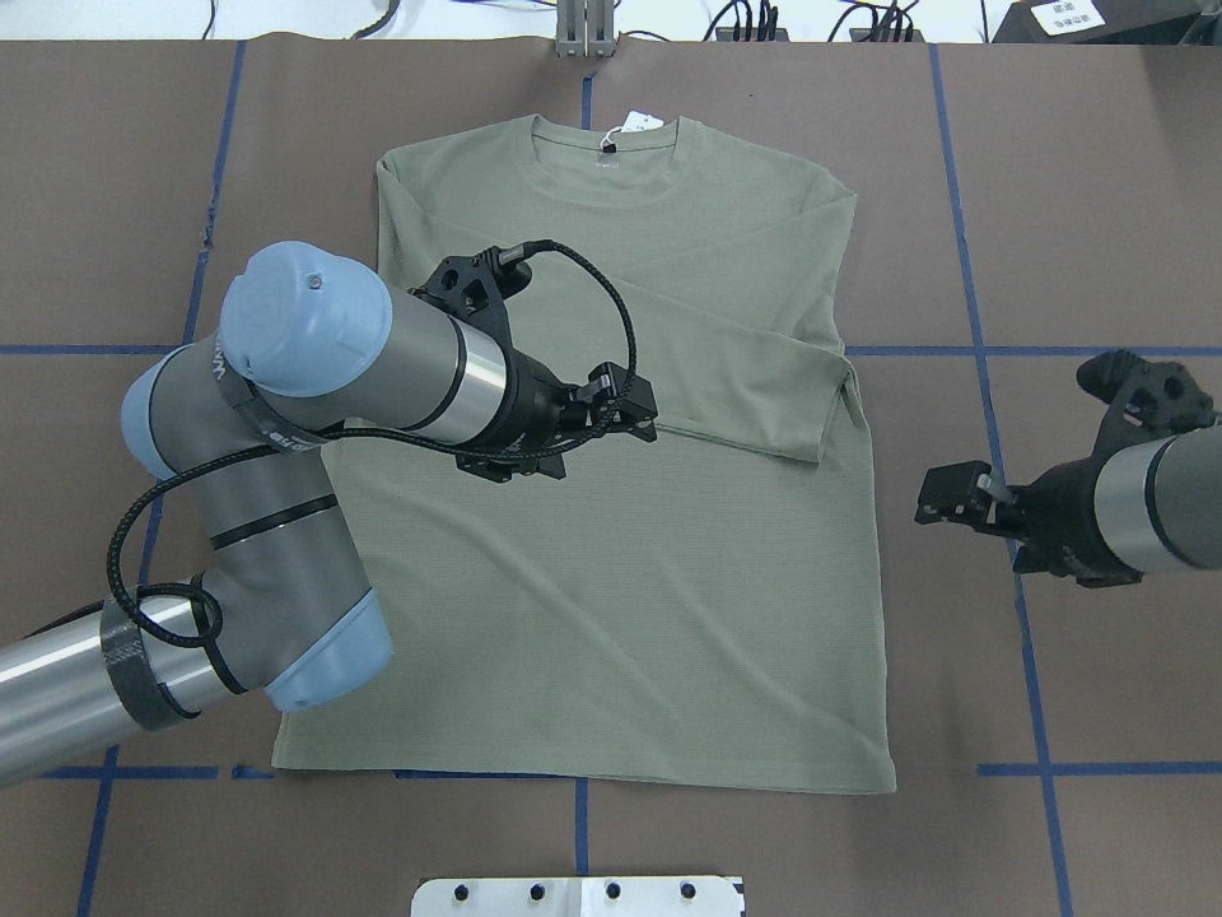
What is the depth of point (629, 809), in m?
0.75
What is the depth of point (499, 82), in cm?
102.4
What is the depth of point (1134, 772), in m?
0.76
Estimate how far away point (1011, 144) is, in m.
0.99
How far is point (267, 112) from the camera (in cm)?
98.7
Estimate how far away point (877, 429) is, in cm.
87.0
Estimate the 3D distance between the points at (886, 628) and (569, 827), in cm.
32.6
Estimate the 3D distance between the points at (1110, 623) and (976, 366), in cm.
27.2
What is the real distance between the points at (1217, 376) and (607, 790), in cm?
72.6
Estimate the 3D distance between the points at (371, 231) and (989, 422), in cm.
66.2
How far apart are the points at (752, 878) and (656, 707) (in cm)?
15.5
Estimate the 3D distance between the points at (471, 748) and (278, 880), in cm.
18.4
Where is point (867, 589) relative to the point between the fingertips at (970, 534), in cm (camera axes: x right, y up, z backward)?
-4.9, -5.9, -11.0
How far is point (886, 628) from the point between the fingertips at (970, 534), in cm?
13.9
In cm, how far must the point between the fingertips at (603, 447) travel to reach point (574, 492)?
14.4
